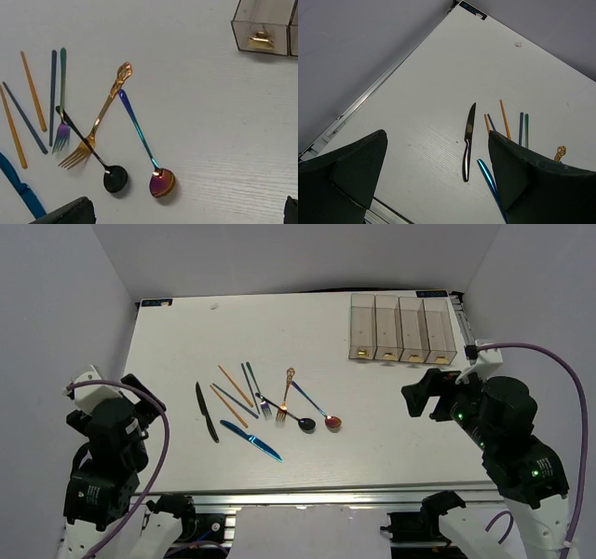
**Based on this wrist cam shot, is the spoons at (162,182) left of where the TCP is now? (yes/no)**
Yes

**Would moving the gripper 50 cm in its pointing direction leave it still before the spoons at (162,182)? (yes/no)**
No

